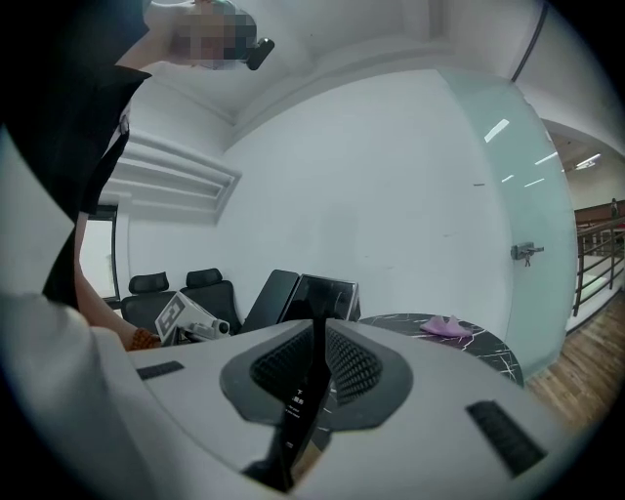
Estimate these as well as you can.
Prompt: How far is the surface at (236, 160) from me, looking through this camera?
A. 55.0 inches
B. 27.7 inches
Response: A

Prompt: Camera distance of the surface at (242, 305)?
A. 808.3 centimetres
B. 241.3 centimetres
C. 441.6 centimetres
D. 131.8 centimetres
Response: D

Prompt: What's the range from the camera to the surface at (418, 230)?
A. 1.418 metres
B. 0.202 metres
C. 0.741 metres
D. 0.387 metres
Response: C

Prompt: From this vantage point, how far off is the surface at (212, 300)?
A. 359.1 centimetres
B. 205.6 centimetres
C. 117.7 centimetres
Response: C

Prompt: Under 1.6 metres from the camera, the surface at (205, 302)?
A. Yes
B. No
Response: A

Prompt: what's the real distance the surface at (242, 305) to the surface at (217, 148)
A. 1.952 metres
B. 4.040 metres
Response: A

